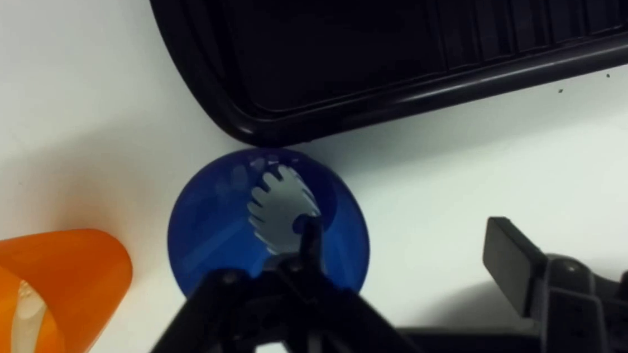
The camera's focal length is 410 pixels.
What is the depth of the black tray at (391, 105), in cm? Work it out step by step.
Physical span ≈ 20.6 cm
Opposite edges: (175, 65), (623, 65)
Span in the image = 623 - 175 = 448 px
Distance from the camera = focal length * physical span / span in the image = 410 * 20.6 / 448 = 18.9 cm
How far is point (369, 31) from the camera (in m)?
0.211
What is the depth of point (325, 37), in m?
0.213
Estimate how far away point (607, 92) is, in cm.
21.1
